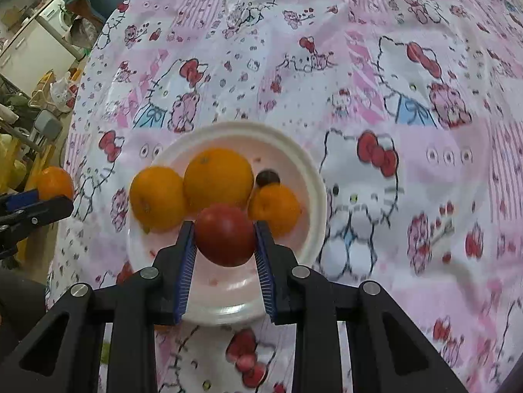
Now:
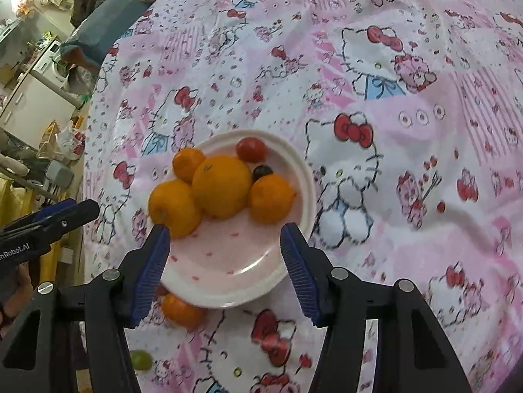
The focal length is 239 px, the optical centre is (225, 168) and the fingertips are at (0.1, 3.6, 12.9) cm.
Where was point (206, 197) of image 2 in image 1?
[199, 193]
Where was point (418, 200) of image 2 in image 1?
[425, 245]
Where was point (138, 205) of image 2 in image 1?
[120, 183]
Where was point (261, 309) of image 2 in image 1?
[241, 327]
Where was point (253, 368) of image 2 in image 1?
[223, 385]
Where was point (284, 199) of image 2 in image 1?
[290, 216]
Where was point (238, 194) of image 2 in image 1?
[236, 195]
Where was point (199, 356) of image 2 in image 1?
[168, 361]
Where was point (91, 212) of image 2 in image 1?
[64, 213]
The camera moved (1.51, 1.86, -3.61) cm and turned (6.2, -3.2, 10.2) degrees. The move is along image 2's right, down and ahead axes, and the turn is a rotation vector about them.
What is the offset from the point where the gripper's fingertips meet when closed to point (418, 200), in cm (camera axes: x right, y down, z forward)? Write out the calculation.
Same point in image 1: (425, 245)
Lens distortion: too large to triangulate
Depth by eye ≈ 16.0 cm
Right of the camera ≈ 17.3 cm
Down from the camera ≈ 2.9 cm
Offset = (right, down, depth) - fingertips = (17.3, 2.9, 16.0) - (0.1, 3.6, 12.9) = (17.2, -0.7, 3.1) cm
If I closed now, would that point be between the fingertips? no
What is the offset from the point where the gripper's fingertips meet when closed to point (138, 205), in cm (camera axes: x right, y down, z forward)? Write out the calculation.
Same point in image 1: (120, 183)
Lens distortion: small
Without the rotation = (120, 183) rotated by (-6.2, 3.2, -10.2) degrees = (140, 226)
Parallax in y = 226 - 205 = 21 px
Pixels from centre = 226 - 168 = 58 px
Depth = (focal length × move down - pixels from centre × move ahead) / parallax = (239 × 1.86 - 58 × (-3.61)) / 21 = (444.54 - (-209.38)) / 21 = 653.92 / 21 = 31.1 cm
Right of the camera ≈ -12.0 cm
Down from the camera ≈ 5.1 cm
Offset = (right, down, depth) - fingertips = (-12.0, 5.1, 31.1) - (0.1, 3.6, 12.9) = (-12.1, 1.5, 18.2) cm
If I closed now, would that point be between the fingertips? no
